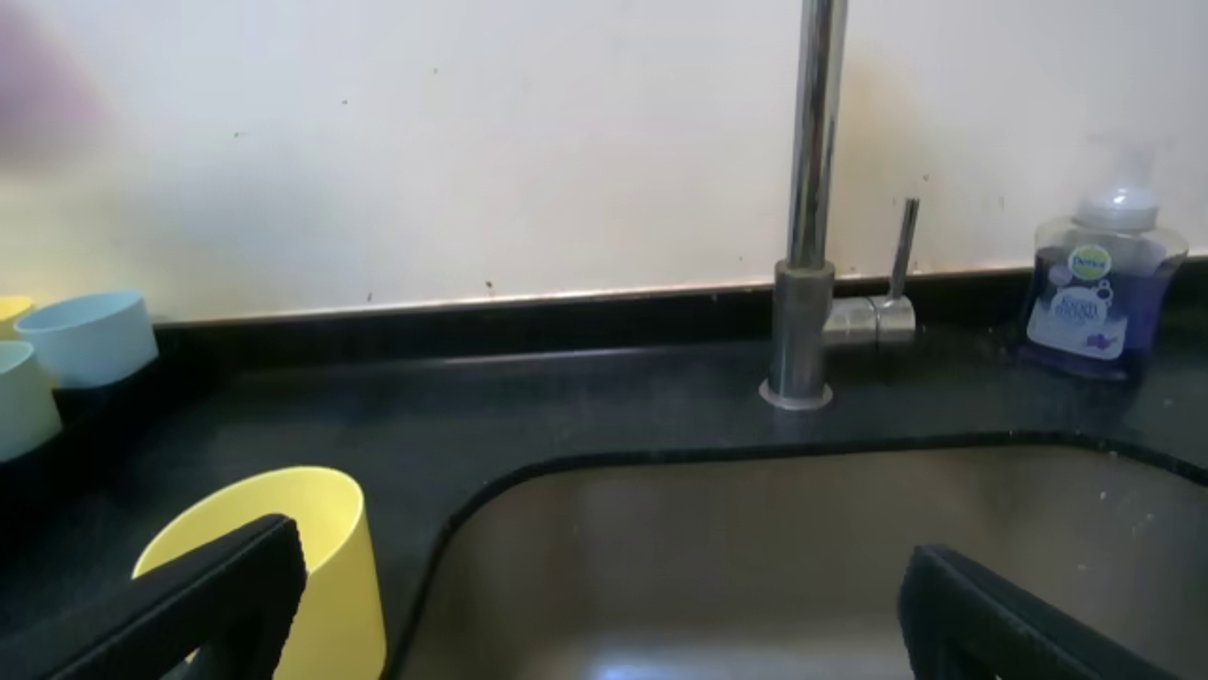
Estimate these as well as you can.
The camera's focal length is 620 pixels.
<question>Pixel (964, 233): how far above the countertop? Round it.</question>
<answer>7 cm.</answer>
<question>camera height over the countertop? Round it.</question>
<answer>24 cm.</answer>
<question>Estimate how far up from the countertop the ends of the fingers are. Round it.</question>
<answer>16 cm.</answer>
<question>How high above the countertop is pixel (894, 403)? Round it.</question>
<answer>0 cm.</answer>
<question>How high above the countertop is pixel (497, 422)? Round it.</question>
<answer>0 cm.</answer>
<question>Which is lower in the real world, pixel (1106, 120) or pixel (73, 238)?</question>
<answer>Pixel (73, 238).</answer>
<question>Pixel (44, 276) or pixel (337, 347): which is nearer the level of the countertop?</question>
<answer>Pixel (337, 347).</answer>
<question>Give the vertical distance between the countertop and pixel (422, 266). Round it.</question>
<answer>8 cm.</answer>
